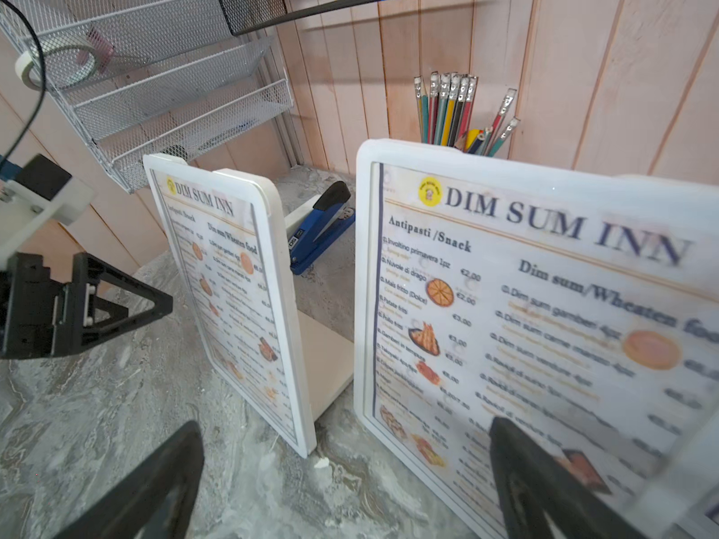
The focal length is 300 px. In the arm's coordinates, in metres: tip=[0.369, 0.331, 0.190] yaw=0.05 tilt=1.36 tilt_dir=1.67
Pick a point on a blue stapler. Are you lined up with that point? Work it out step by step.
Blue stapler: at (323, 218)
Going straight down, the gripper lands: below the image
Error right in the image ~ -0.073 m
Error up in the image ~ 0.349 m
Image right, in the arm's axes = (cos(yaw), sin(yaw)) = (cos(0.05), sin(0.05)) = (0.999, 0.050)
Image up, in the arm's axes = (-sin(yaw), cos(yaw)) = (-0.050, 0.999)
Move = error right * image right + error up * image up = -0.073 * (0.999, 0.050) + 0.349 * (-0.050, 0.999) = (-0.090, 0.345) m
Goal = tip + move = (0.369, 0.331) + (-0.090, 0.345) = (0.279, 0.676) m
Length of the move = sqrt((-0.090)**2 + 0.345**2) = 0.357 m
Lined up (within 0.02 m)? 0.357 >= 0.02, so no
